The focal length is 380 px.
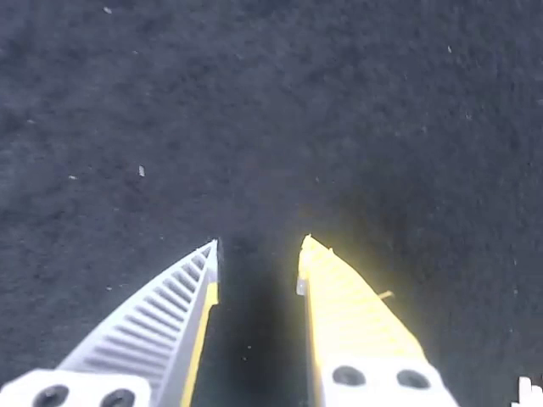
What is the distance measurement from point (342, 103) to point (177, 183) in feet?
0.225

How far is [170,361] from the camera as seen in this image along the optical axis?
3.12 inches

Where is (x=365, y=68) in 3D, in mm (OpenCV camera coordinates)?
(39, -50, 148)

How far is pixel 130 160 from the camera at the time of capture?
0.432 feet

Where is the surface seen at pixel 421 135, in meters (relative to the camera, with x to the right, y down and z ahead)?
(0.064, -0.025, 0.155)

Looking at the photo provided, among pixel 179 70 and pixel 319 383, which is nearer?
pixel 319 383

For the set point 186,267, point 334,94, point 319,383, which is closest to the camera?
point 319,383

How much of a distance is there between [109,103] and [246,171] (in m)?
0.051

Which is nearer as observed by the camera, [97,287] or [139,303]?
[139,303]

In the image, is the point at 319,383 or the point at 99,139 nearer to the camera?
the point at 319,383

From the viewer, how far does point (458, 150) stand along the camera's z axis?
0.521ft

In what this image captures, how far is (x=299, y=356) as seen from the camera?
14.9 centimetres

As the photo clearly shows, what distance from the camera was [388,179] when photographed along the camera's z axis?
6.02 inches

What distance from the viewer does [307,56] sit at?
0.143 m

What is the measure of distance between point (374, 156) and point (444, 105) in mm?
36

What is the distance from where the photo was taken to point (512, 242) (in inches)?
6.57

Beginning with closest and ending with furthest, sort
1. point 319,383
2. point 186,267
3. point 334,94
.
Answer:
point 319,383 < point 186,267 < point 334,94

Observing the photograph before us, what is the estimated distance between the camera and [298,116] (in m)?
0.143

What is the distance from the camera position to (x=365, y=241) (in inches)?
5.98

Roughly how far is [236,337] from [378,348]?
0.073 metres

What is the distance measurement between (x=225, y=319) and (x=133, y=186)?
5.8cm

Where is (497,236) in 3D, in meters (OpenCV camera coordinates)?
(0.100, 0.016, 0.165)

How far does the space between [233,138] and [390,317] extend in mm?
80
